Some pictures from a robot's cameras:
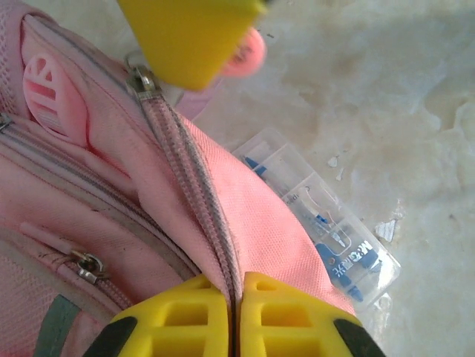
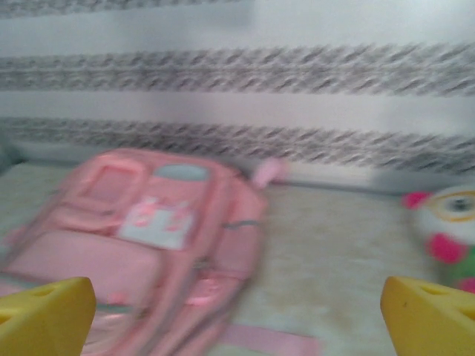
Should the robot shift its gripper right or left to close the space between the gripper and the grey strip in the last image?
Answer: Right
